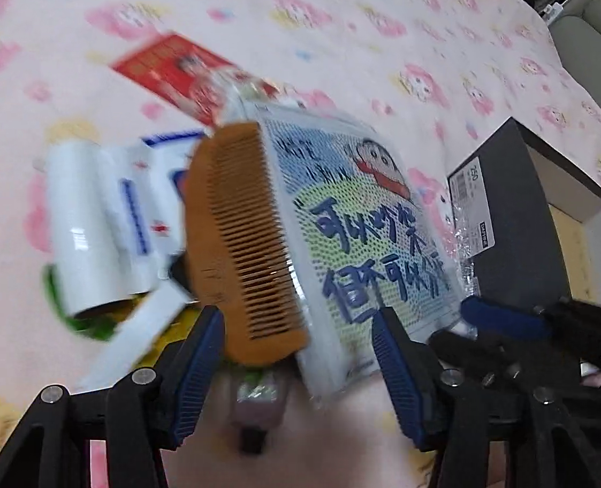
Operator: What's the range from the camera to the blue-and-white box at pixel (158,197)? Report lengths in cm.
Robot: 17.7 centimetres
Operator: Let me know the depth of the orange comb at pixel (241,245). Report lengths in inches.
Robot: 5.9 inches
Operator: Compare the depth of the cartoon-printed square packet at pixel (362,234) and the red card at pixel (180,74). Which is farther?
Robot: the red card
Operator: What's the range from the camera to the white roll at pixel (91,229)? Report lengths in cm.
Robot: 14.6 centimetres
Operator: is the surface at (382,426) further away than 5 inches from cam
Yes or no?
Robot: yes
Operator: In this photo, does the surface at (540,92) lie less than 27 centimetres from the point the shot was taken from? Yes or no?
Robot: no
